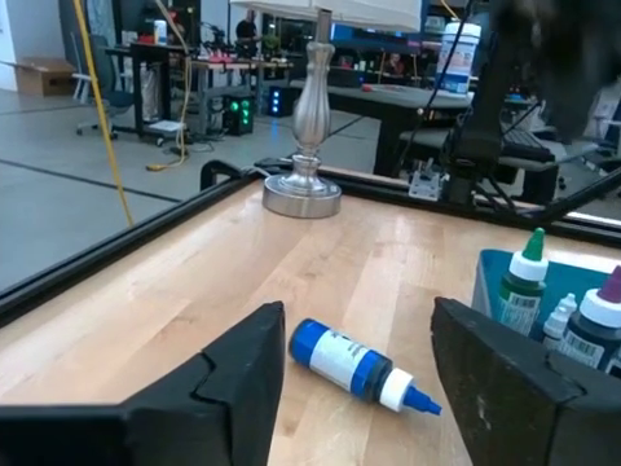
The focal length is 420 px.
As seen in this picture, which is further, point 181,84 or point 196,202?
point 181,84

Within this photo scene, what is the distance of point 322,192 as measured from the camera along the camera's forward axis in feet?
2.101

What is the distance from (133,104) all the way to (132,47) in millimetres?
487

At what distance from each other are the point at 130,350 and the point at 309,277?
20.0 centimetres

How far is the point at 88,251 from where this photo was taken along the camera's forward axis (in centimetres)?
43.2

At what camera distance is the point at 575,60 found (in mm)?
220

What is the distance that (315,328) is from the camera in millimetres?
325

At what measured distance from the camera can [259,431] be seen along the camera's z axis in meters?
0.077

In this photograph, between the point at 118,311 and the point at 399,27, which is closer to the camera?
the point at 118,311

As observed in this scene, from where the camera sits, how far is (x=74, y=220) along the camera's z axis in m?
2.336

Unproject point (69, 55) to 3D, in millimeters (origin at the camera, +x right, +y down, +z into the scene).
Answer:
(-3082, -2271, 5364)

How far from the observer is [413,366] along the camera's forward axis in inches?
13.55

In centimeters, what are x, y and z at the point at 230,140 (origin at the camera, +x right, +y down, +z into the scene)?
(-80.3, -93.2, 424.8)

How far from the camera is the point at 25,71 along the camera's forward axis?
16.459 ft

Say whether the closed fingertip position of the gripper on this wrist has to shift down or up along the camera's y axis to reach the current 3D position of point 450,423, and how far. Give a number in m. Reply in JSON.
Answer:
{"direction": "down", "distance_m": 0.115}

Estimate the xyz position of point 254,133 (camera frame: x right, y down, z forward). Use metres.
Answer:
(-0.611, -1.072, 4.566)

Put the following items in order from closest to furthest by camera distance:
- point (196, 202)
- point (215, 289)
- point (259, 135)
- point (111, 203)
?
point (215, 289), point (196, 202), point (111, 203), point (259, 135)

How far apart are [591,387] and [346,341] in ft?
0.850

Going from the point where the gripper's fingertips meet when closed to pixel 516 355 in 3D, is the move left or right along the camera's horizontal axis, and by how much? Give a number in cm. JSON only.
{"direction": "right", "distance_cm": 2.4}

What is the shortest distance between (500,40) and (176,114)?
3.732m

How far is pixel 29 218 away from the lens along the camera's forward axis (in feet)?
7.537

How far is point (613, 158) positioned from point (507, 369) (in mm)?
4430

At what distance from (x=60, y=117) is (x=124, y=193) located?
2526 mm

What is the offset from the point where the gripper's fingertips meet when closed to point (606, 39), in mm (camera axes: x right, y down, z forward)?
(150, -126, 116)

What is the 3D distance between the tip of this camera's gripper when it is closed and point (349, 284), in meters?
0.352

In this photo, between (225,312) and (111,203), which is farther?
(111,203)

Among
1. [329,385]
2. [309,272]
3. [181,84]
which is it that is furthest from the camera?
[181,84]
